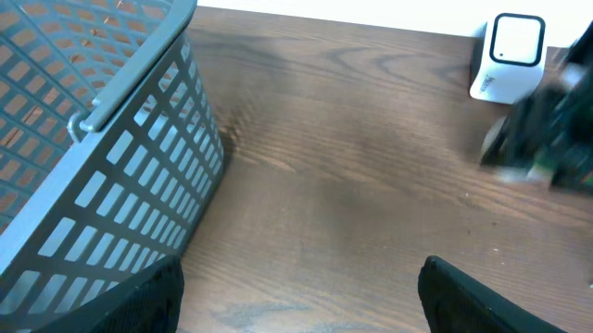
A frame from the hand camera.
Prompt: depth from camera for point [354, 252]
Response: Somewhere near 41.0 centimeters.

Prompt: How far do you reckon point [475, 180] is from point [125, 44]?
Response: It comes to 50.3 centimeters.

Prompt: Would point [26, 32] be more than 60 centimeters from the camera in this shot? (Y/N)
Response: N

